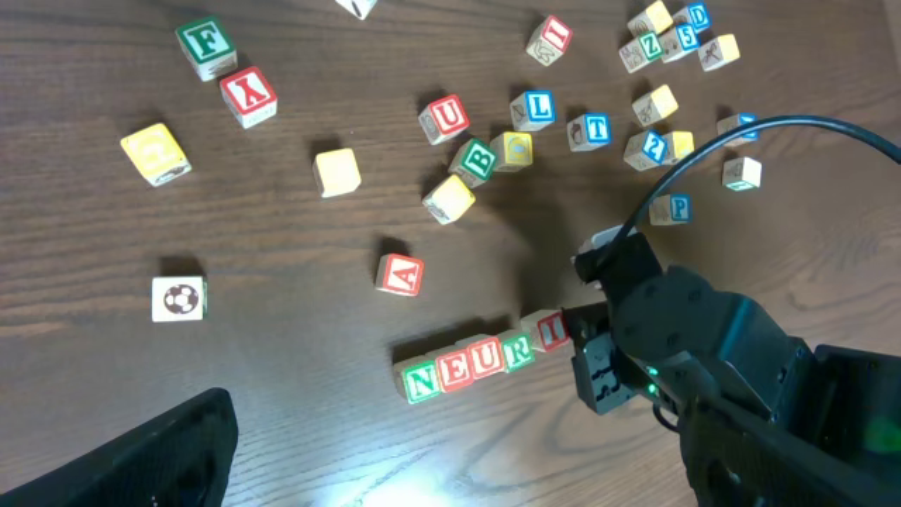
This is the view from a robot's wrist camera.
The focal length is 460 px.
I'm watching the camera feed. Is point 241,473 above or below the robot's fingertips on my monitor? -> Point 241,473 appears below the robot's fingertips in the image.
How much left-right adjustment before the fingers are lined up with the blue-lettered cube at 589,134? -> Around 13.6 cm to the right.
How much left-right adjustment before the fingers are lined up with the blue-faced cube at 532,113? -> Around 7.5 cm to the right.
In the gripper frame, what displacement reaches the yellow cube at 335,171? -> It's 9.4 cm to the left, 2.9 cm down and 28.5 cm forward in the gripper's frame.
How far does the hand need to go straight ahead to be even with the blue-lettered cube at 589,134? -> 39.6 cm or so.
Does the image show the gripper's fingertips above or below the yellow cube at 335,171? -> The gripper's fingertips appear below the yellow cube at 335,171 in the image.
